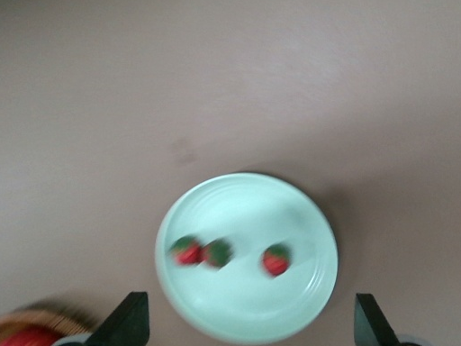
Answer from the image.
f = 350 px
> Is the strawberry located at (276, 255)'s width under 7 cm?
yes
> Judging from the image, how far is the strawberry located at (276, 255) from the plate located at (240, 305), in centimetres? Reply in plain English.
Looks like 8.2 cm.
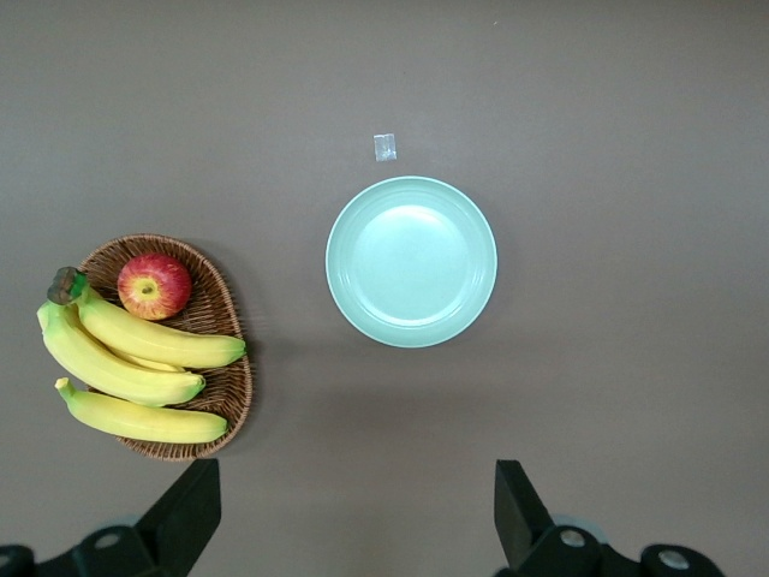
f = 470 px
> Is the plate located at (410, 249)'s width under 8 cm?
no
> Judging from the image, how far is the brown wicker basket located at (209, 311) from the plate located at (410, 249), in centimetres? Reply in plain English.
Looks like 25.5 cm.
